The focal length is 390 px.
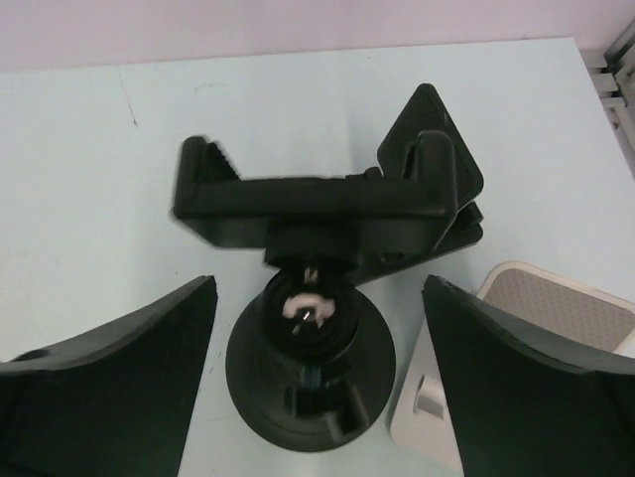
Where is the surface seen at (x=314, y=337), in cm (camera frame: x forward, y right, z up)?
(9.8, -0.2, -2.4)

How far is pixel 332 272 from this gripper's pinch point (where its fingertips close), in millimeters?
49

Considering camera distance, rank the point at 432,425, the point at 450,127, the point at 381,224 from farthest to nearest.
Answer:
the point at 432,425
the point at 450,127
the point at 381,224

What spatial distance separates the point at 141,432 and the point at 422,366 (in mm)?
203

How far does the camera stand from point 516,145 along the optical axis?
0.327m

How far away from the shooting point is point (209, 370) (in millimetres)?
260

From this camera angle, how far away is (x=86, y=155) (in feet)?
1.043

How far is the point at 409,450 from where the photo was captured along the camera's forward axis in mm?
244

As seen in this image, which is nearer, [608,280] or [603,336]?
[603,336]

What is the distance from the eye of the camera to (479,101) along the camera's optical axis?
0.343m

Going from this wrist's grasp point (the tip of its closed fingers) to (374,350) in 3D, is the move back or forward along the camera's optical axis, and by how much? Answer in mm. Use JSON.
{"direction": "forward", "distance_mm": 103}

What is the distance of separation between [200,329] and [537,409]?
0.101 m

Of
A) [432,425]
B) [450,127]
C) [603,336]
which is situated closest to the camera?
[603,336]

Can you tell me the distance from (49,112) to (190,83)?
0.123 meters

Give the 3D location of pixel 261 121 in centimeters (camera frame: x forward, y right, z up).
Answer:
(33.2, -5.2, 10.2)

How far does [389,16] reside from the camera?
12.97 inches

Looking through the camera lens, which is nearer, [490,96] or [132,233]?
[132,233]

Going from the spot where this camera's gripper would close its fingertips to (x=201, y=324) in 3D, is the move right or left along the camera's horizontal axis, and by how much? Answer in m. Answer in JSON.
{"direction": "left", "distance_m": 0.040}

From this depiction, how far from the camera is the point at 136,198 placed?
1.000 ft

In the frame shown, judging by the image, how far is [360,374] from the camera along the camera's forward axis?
24.6 cm

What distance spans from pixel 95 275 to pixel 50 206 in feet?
0.241

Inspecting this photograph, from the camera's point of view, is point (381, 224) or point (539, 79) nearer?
point (381, 224)

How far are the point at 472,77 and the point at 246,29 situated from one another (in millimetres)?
206

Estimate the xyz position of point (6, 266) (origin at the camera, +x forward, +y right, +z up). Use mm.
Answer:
(283, -233, -19)

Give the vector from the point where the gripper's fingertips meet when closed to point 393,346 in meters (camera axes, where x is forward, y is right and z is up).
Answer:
(0.110, 0.049, -0.053)

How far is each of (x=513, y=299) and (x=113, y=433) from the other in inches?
6.12

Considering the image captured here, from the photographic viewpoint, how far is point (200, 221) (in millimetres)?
93
